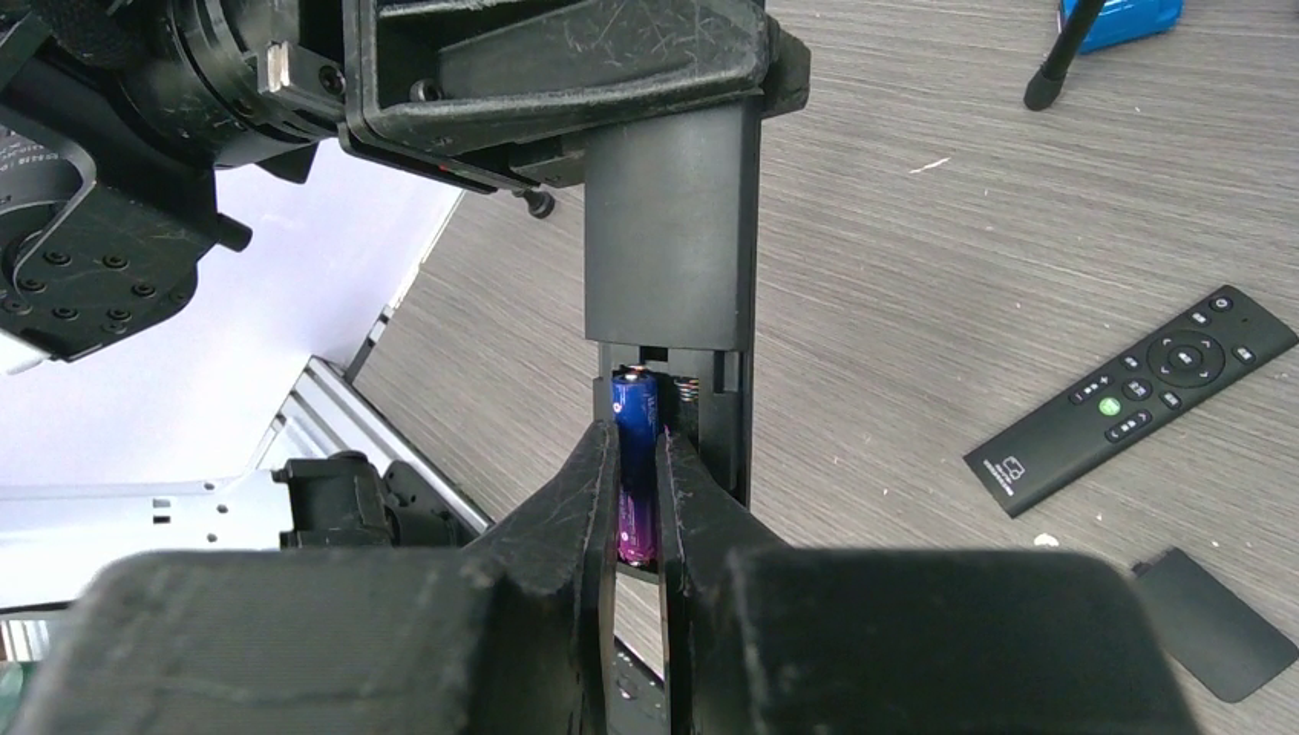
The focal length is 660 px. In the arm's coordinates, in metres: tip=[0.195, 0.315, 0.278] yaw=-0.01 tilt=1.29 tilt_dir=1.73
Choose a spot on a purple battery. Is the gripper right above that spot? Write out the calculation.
Purple battery: pixel (633, 397)
Going straight down, the gripper lands at: (892, 551)
Error right in the image ≈ 0.009 m, after correcting for the viewing angle (in raw pixels, the point is left of the landing spot)
Error up in the image ≈ 0.005 m
Image right, in the arm's axes = (cos(yaw), sin(yaw)) = (cos(-0.01), sin(-0.01)) = (1.000, -0.010)
Image up, in the arm's axes = (-sin(yaw), cos(yaw)) = (0.010, 1.000)
Move = error right · image right + error up · image up = 0.009 · (1.000, -0.010) + 0.005 · (0.010, 1.000) = (0.009, 0.005) m
New position = tip + move = (0.195, 0.315) + (0.009, 0.005) = (0.204, 0.320) m
Length of the move = √(0.009² + 0.005²) = 0.010 m
Lined up (within 0.02 m)? 0.010 < 0.02, so yes
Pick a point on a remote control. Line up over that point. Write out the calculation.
Remote control: pixel (1224, 337)
Going straight down, the gripper lands at: (892, 551)
Error right in the image ≈ 0.168 m
Error up in the image ≈ 0.090 m
Image right, in the arm's axes = (cos(yaw), sin(yaw)) = (cos(-0.01), sin(-0.01)) = (1.000, -0.010)
Image up, in the arm's axes = (-sin(yaw), cos(yaw)) = (0.010, 1.000)
Move = error right · image right + error up · image up = 0.168 · (1.000, -0.010) + 0.090 · (0.010, 1.000) = (0.169, 0.088) m
New position = tip + move = (0.195, 0.315) + (0.169, 0.088) = (0.364, 0.403) m
Length of the move = √(0.169² + 0.088²) = 0.191 m
Lined up already (within 0.02 m)? 0.191 ≥ 0.02, so no
